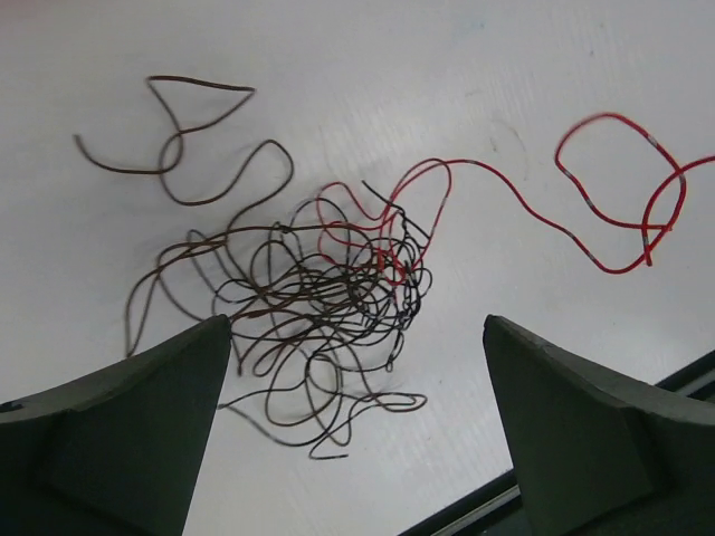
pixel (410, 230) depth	11in
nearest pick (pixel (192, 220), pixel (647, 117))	pixel (192, 220)
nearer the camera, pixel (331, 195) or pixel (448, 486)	pixel (331, 195)
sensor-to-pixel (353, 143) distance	10in
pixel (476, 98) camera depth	10in
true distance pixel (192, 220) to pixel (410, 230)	5in
